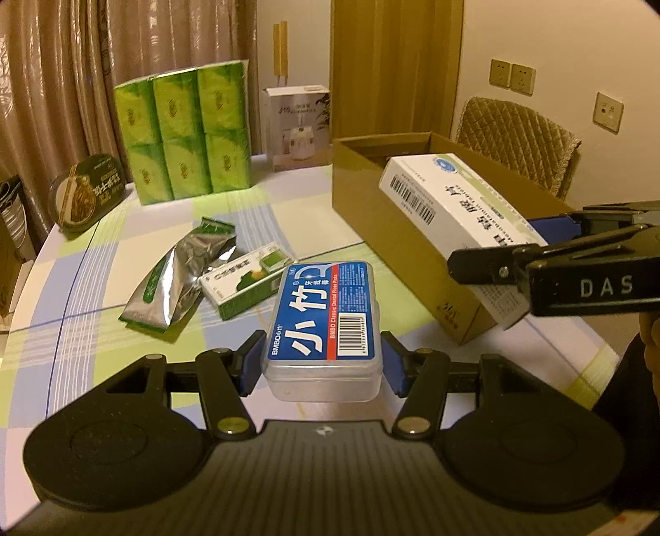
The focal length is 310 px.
**What distance is there between the white appliance box at (299,124) and the silver foil pouch at (182,272)? Reply in plain English.**
Roughly 425 mm.

**Work out how much farther the round tin at (89,190) lies from the camera than the cardboard box at (396,231) does. Reply in plain English.**
By about 108 mm.

**Of the checked tablecloth at (83,289) and the chair at (520,140), which one is farther from the camera? Reply in plain English.**
The chair, by depth.

